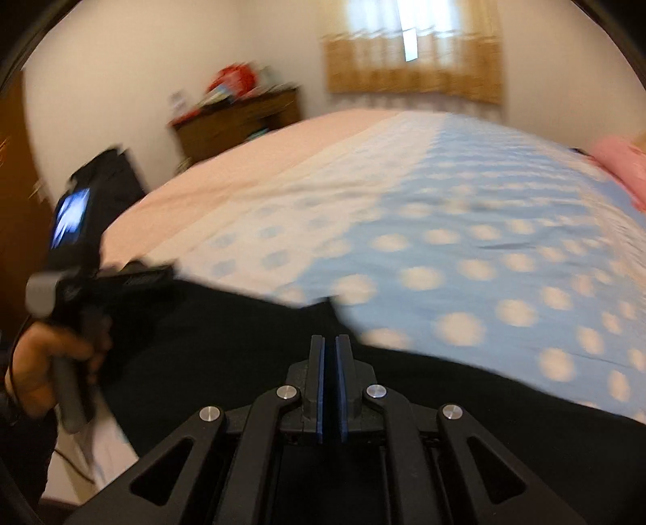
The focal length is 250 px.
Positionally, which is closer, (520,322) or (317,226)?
(520,322)

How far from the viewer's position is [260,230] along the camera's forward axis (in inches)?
10.89

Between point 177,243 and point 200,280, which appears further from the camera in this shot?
point 177,243

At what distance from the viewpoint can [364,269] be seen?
0.684 ft

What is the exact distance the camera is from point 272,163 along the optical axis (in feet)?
1.501

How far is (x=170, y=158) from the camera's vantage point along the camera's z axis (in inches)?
63.68

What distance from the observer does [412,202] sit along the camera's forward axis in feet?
0.926

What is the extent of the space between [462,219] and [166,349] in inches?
12.50

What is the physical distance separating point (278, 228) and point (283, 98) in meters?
2.214

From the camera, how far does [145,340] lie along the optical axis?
16.3 cm

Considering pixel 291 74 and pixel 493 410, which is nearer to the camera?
pixel 493 410

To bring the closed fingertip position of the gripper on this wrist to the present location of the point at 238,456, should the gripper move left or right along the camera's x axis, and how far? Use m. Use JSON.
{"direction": "left", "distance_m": 0.023}

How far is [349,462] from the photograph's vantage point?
0.326 feet

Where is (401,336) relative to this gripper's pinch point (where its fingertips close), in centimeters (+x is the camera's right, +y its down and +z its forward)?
(5.0, 0.2, 2.9)

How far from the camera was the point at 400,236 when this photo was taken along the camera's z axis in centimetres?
23.7

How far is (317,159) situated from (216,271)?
1.054 feet

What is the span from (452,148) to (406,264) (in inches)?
17.44

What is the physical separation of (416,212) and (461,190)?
0.109 m

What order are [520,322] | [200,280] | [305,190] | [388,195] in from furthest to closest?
[305,190], [388,195], [200,280], [520,322]

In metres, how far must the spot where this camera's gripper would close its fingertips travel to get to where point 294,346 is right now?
0.030

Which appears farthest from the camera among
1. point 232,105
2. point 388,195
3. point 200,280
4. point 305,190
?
point 232,105

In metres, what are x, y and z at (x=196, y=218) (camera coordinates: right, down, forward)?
(-0.187, -0.087, 0.322)

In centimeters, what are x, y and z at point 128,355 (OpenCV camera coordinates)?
(-16.6, 6.5, 15.4)

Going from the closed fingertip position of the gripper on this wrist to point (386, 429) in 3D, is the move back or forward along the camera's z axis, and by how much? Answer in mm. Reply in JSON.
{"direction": "back", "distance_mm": 70}

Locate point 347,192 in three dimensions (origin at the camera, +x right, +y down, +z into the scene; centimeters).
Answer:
(2.9, -11.5, 31.8)

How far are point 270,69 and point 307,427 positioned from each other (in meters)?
2.830

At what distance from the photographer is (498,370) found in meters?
0.124
